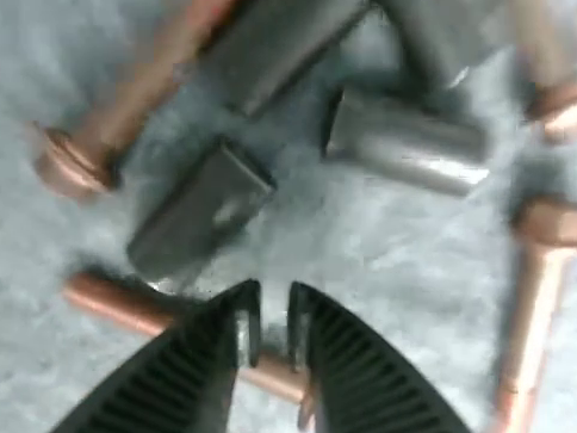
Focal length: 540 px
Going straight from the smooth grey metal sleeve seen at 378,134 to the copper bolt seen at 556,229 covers 5 cm.
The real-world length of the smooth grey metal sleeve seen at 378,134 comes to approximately 4 cm.
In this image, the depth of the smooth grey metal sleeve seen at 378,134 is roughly 12 cm.
